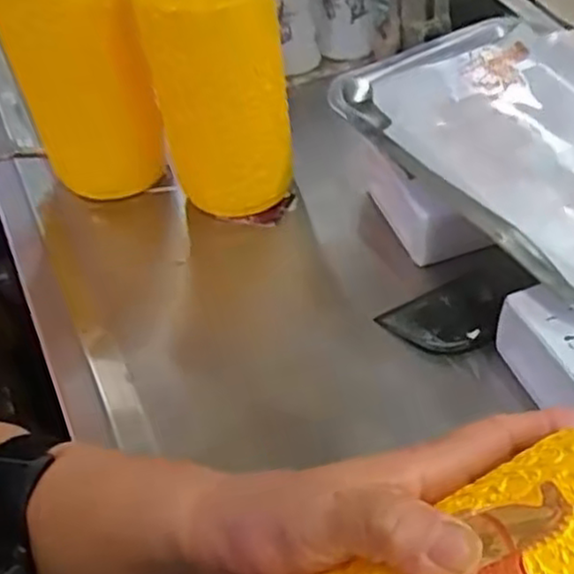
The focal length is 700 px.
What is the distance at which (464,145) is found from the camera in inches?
20.49

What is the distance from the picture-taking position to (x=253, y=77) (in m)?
0.504

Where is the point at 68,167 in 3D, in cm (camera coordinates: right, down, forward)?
(-17.1, -8.9, 61.9)

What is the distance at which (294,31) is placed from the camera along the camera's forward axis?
68.7 cm

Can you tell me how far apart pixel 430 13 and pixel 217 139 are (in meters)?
0.255

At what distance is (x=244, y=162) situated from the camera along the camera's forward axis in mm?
570

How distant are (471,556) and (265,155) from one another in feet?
1.329

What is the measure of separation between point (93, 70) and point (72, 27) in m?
0.033

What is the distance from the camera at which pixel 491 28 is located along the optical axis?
603 mm

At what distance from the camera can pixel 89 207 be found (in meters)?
0.591

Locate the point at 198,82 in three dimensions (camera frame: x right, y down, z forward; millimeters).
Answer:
(-55, -130, 513)

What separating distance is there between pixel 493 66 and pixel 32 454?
0.453m

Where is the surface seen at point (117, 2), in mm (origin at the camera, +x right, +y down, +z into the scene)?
(-96, -162, 471)

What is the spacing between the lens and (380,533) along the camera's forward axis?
0.214m

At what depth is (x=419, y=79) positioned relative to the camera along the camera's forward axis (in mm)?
575

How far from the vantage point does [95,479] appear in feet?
0.973
